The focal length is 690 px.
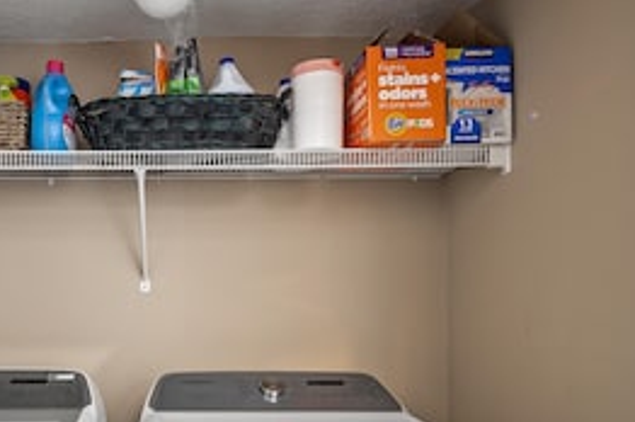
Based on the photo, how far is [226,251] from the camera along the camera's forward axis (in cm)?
251

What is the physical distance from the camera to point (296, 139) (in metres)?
2.19

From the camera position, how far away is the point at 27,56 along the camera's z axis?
8.03 ft

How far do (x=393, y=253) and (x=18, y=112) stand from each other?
1.39 metres

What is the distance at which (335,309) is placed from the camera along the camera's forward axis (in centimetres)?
258

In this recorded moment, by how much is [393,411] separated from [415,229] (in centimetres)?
72

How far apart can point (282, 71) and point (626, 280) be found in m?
1.37

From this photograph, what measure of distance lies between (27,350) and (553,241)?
1.69 m

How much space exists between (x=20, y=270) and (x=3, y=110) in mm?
617

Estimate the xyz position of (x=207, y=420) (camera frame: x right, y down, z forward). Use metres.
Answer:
(-0.32, 0.62, 1.98)

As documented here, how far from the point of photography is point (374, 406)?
2.24 meters

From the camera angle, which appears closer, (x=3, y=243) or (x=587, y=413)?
(x=587, y=413)

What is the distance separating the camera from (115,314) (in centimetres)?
239

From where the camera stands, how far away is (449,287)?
267 cm

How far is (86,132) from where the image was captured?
211 cm

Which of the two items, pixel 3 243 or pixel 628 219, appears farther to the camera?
pixel 3 243

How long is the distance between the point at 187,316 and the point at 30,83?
3.29 feet

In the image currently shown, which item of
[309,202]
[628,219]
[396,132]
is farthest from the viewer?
[309,202]

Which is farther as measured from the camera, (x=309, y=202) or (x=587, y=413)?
(x=309, y=202)

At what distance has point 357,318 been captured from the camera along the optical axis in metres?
2.59

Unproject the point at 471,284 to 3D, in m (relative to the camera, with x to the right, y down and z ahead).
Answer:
(0.49, 0.26, 2.51)

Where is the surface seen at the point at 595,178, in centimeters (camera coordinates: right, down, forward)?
(64, -6, 192)

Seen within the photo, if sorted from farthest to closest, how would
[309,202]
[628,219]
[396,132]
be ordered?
[309,202] → [396,132] → [628,219]
